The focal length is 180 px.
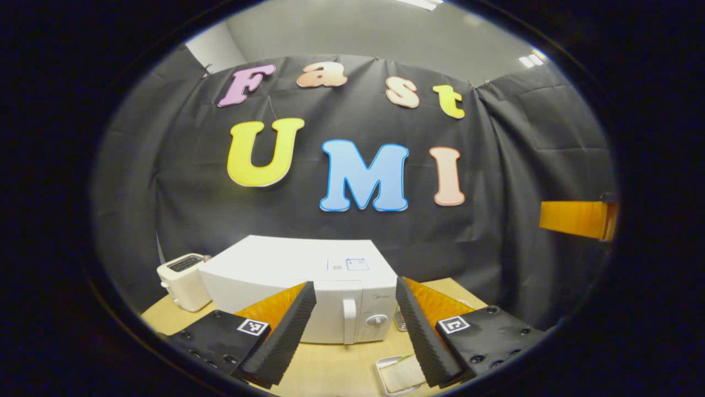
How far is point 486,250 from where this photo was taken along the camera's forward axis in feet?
2.205

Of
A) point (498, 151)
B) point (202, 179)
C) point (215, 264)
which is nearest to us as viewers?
point (215, 264)

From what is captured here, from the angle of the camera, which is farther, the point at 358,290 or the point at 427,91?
the point at 427,91

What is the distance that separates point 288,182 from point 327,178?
6.08 inches

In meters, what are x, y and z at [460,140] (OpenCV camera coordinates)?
(0.558, -0.364, 0.737)

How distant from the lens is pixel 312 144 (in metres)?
0.666

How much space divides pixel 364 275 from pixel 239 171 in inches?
25.10

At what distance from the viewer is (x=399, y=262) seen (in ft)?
2.305

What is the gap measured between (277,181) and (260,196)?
0.322 ft

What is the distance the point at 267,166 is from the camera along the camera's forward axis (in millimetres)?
625

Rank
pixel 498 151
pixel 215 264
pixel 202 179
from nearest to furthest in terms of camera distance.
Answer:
pixel 215 264
pixel 202 179
pixel 498 151

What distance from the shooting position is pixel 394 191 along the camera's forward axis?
2.314ft

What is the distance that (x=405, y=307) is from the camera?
0.357 ft

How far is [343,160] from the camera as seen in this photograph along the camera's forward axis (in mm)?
682

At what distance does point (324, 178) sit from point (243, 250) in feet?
1.385

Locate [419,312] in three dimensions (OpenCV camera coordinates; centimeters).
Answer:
(4.3, 7.9, 8.5)

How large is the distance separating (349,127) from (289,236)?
0.568 meters

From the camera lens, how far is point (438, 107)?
0.731m

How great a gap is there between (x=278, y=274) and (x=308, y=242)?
21.7 cm

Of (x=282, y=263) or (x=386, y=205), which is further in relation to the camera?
(x=386, y=205)

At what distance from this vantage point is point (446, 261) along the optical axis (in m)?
0.701

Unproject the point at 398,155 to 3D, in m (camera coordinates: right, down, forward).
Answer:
(0.191, -0.226, 0.697)
